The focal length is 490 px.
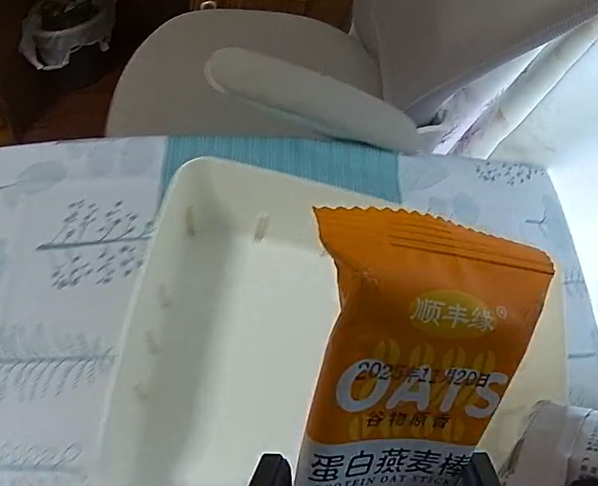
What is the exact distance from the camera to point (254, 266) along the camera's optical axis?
42.3cm

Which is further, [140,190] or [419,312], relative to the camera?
[140,190]

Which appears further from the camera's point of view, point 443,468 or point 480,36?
point 480,36

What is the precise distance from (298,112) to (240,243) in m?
0.135

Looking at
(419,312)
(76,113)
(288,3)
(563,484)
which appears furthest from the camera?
(76,113)

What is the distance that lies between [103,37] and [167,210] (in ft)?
3.898

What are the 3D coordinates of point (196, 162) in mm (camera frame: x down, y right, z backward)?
(-61, -76, -359)

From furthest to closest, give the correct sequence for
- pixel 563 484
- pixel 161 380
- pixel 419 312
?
pixel 161 380 > pixel 563 484 > pixel 419 312

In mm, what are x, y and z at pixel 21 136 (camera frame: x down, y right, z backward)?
(-339, -792, -1235)

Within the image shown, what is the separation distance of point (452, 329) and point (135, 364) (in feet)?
0.897

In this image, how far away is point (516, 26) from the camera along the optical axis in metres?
0.476

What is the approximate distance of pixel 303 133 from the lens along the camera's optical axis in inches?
20.41

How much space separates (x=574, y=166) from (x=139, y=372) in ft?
1.705

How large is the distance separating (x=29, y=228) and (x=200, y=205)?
16.5 cm

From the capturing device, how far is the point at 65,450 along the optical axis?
32.2cm

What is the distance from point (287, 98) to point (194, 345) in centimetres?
23.6

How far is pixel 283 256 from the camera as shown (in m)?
0.432

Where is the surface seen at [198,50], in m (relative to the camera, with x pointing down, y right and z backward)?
(-0.353, -0.187, -0.839)

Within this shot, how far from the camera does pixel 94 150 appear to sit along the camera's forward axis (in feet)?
1.493

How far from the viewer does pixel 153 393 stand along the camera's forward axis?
0.354 meters

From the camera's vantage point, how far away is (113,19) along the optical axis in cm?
128.3

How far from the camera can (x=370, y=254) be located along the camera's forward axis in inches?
3.43

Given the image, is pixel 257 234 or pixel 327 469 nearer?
pixel 327 469
